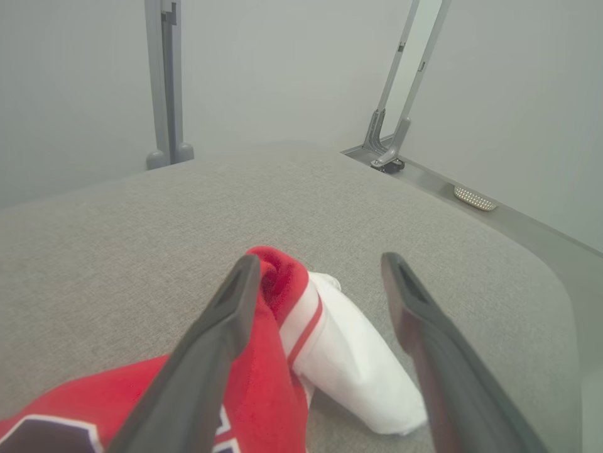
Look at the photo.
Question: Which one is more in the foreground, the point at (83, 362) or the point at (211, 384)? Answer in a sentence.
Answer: Looking at the point at (83, 362) and the point at (211, 384), the camera sits closer to the point at (211, 384).

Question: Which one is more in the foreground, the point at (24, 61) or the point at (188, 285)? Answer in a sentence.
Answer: Looking at the point at (24, 61) and the point at (188, 285), the camera sits closer to the point at (188, 285).

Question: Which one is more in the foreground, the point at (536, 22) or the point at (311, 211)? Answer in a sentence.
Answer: Looking at the point at (536, 22) and the point at (311, 211), the camera sits closer to the point at (311, 211).

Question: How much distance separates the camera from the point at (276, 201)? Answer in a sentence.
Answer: The depth at the point at (276, 201) is 37.9 centimeters.

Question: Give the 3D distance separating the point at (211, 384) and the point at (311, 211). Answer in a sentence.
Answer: The segment joining the point at (211, 384) and the point at (311, 211) has a length of 31.8 centimeters.

